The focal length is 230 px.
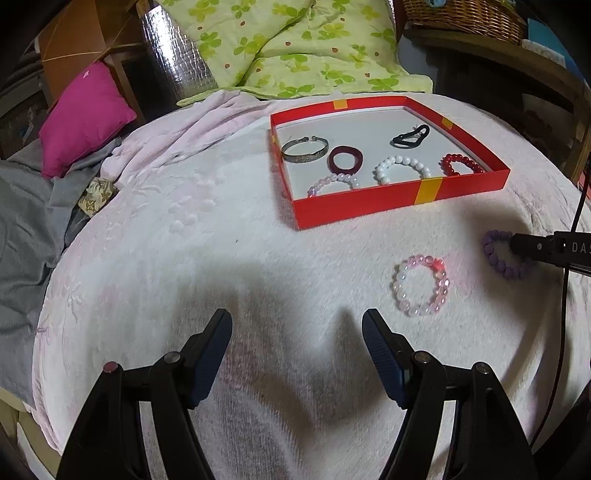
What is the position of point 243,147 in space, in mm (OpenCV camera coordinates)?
(-87, -177, 343)

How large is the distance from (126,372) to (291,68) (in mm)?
846

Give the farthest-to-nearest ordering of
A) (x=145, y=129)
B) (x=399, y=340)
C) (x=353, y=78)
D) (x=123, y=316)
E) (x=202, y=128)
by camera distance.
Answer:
(x=353, y=78)
(x=145, y=129)
(x=202, y=128)
(x=123, y=316)
(x=399, y=340)

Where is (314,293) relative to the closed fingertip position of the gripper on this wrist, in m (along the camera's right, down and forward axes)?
(0.014, -0.006, 0.030)

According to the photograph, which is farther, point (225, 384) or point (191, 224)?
point (191, 224)

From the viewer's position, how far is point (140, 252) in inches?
8.98

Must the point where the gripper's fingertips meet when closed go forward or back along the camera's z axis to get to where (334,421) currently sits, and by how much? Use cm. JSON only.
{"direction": "back", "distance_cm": 2.5}

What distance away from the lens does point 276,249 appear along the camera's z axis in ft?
0.64

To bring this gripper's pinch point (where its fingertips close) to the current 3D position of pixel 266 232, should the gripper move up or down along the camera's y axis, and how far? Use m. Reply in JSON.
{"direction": "up", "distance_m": 0.055}

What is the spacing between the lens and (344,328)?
0.14 m

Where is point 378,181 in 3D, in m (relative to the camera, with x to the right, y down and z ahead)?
(0.086, -0.074, 0.215)

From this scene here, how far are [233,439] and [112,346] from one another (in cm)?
15.4

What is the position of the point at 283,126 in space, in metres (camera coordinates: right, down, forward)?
(-0.021, -0.219, 0.348)

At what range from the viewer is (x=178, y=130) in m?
0.41

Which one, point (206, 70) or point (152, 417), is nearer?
point (152, 417)

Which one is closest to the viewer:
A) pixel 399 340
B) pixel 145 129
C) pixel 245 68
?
pixel 399 340

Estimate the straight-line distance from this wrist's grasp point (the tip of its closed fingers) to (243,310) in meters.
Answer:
0.05

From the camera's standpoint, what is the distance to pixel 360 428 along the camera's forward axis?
10.0 centimetres

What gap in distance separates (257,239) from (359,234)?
0.09 m

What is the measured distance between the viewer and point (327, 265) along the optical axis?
0.569ft

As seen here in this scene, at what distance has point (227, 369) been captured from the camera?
136mm

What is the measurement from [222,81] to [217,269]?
794 mm

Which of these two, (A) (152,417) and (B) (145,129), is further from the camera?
(B) (145,129)

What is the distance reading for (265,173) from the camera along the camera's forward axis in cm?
27.1

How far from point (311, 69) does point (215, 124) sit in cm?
41.7

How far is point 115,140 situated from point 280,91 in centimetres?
51.3

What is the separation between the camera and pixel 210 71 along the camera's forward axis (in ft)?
1.94
